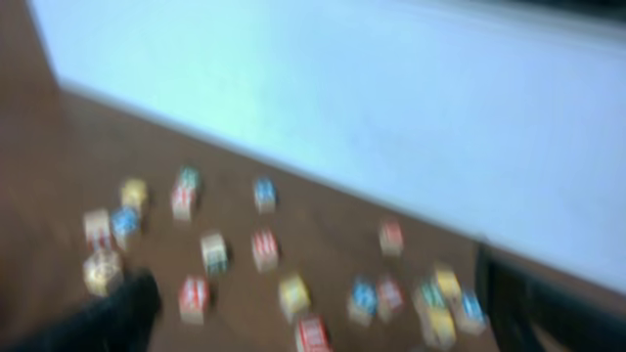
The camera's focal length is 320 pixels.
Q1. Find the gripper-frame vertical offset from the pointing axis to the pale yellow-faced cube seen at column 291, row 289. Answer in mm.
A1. down by 247

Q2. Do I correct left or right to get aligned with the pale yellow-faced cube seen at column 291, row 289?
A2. left

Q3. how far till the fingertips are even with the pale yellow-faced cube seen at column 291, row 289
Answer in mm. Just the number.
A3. 251

